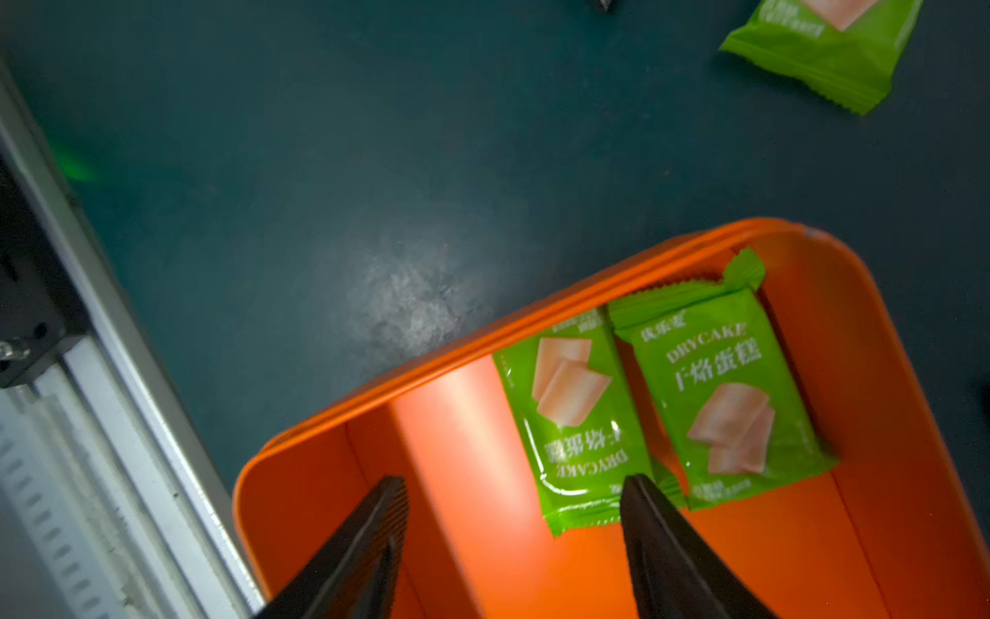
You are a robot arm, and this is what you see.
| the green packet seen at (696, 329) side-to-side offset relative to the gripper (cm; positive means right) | +6.7 |
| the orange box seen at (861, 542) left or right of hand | right |
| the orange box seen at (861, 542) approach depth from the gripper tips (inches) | 0.7 |
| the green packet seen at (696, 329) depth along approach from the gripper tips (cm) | 4.1 |
